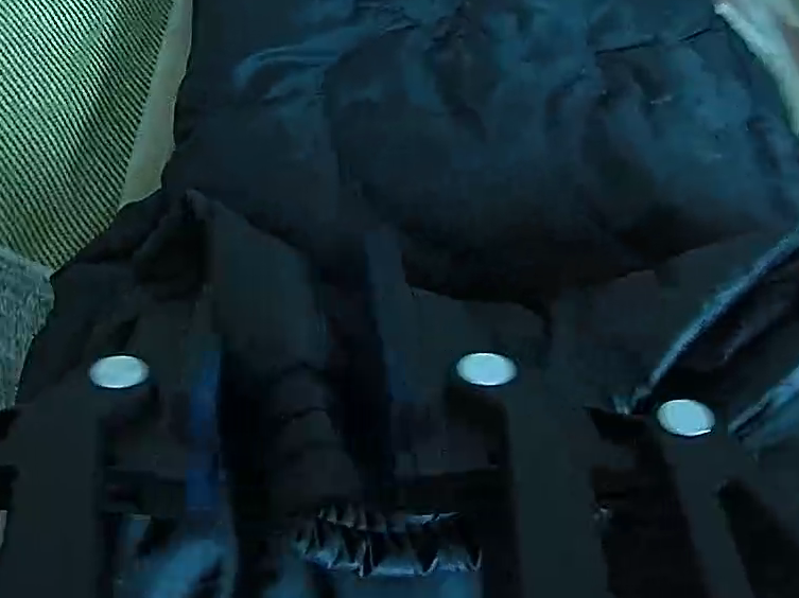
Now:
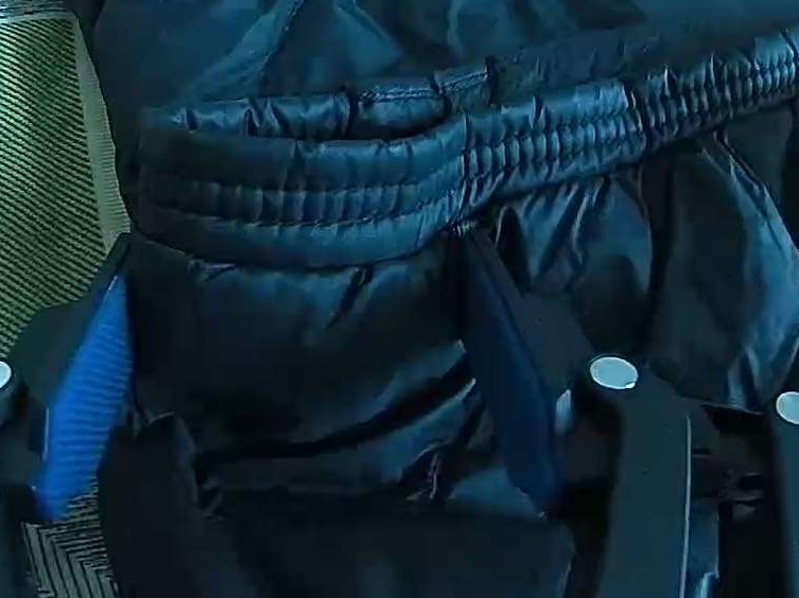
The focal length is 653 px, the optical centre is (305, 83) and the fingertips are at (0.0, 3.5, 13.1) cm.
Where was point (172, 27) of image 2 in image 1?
[272, 2]
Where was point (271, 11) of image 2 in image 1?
[354, 26]
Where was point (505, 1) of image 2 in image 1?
[538, 110]
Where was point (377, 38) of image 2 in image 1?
[430, 90]
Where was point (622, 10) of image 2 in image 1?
[635, 164]
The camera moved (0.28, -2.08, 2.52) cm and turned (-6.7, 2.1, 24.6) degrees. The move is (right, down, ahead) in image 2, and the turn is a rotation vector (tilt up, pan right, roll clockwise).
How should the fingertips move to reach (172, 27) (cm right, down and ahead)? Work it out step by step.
Match in image 1: (272, 2)
Lens distortion: small
Corrected for the turn = (272, 2) rotated by (6.7, -2.1, -24.6) degrees = (200, -48)
Disparity in y = -48 − 27 = -75 px
Pixels from centre = -48 − 83 = -131 px
Depth = (focal length × move down − pixels from centre × move ahead) ÷ disparity = (653 × (-2.08) − (-131) × 2.52) ÷ (-75) = (-1358.24 − (-330.12)) ÷ (-75) = -1028.12 ÷ (-75) = 13.7 cm
Right of the camera = (x − centre x) × depth ÷ focal length = (172 − 305) × 13.7 ÷ 653 = -2.8 cm
Down from the camera = (y − centre y) × depth ÷ focal length = (27 − 83) × 13.7 ÷ 653 = -1.2 cm
From the fingertips = (right, down, depth) − fingertips = (-2.8, -1.2, 13.7) − (0.0, 3.5, 13.1) = (-2.8, -4.7, 0.6) cm
Between the fingers? no
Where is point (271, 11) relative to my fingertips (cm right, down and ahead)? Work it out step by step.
Match in image 1: (354, 26)
Lens distortion: small
Corrected for the turn = (354, 26) rotated by (6.7, -2.1, -24.6) degrees = (286, -60)
Disparity in y = -60 − 11 = -71 px
Pixels from centre = -60 − 83 = -143 px
Depth = (focal length × move down − pixels from centre × move ahead) ÷ disparity = (653 × (-2.08) − (-143) × 2.52) ÷ (-71) = (-1358.24 − (-360.36)) ÷ (-71) = -997.88 ÷ (-71) = 14.1 cm
Right of the camera = (x − centre x) × depth ÷ focal length = (271 − 305) × 14.1 ÷ 653 = -0.7 cm
Down from the camera = (y − centre y) × depth ÷ focal length = (11 − 83) × 14.1 ÷ 653 = -1.6 cm
From the fingertips = (right, down, depth) − fingertips = (-0.7, -1.6, 14.1) − (0.0, 3.5, 13.1) = (-0.7, -5.1, 1.0) cm
Between the fingers? no
